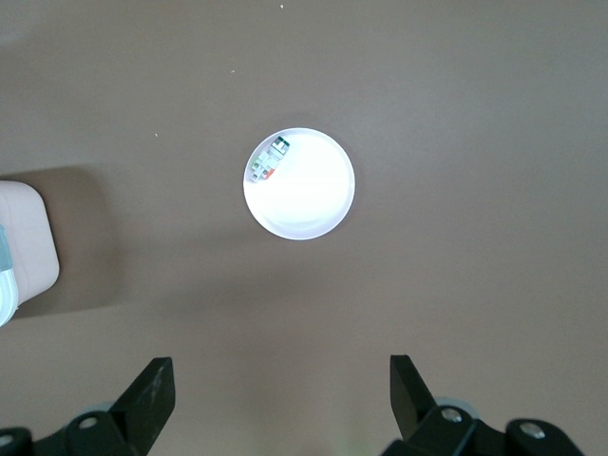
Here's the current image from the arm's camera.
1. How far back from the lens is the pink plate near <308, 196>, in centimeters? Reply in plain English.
Looking through the camera, the pink plate near <308, 196> is about 62.5 cm away.
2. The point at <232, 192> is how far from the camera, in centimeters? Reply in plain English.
The point at <232, 192> has a depth from the camera of 63.2 cm.
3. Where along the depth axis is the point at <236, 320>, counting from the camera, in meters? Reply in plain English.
The range from the camera to the point at <236, 320> is 0.666 m.
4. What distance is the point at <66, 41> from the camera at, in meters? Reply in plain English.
Looking through the camera, the point at <66, 41> is about 0.603 m away.
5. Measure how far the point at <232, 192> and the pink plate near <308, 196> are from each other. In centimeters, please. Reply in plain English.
Going straight from the point at <232, 192> to the pink plate near <308, 196> covers 13.1 cm.
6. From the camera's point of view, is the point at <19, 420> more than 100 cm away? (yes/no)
No.
